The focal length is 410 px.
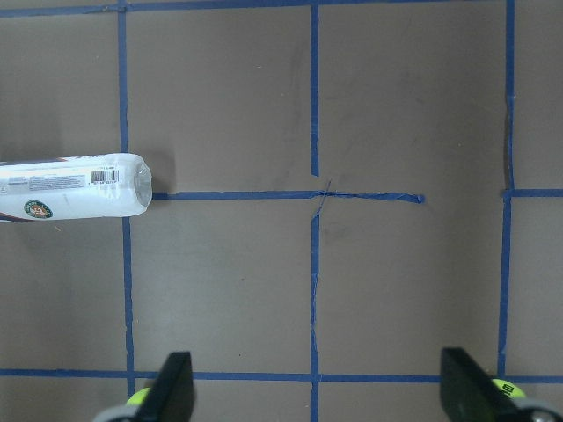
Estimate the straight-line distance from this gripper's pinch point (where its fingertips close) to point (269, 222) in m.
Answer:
0.365

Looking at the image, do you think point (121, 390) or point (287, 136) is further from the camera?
point (121, 390)

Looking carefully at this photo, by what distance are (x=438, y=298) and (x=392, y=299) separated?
0.188ft

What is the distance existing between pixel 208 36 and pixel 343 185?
252 mm

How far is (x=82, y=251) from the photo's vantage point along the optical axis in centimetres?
53.6

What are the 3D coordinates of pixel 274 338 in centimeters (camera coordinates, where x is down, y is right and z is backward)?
(16.4, -1.1, -53.2)

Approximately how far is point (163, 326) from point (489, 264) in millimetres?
426

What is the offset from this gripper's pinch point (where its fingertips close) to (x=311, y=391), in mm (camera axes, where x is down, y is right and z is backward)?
(177, 26, -374)

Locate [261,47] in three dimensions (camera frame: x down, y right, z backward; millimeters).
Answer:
(-204, -26, -506)

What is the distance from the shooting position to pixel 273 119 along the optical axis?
512mm

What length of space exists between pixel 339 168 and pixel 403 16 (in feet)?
0.654

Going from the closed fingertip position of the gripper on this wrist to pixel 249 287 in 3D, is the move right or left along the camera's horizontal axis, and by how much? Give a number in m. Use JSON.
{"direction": "left", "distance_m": 0.055}

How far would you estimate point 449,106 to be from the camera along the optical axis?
0.501 metres

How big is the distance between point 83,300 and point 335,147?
386mm

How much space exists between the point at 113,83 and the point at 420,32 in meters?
0.386

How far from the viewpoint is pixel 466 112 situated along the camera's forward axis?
0.500 meters

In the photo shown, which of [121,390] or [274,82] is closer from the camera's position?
[274,82]

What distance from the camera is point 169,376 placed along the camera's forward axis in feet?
0.414

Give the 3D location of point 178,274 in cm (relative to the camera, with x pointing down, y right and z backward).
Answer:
(8.1, -13.6, -53.2)

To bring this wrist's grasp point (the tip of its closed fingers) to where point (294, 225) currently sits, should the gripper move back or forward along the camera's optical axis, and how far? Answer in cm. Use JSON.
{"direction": "forward", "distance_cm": 36.0}

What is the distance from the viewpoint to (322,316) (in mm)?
527

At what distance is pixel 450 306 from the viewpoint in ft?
1.699

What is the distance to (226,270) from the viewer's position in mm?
528

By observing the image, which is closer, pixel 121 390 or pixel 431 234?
pixel 431 234

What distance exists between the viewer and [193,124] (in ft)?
1.696
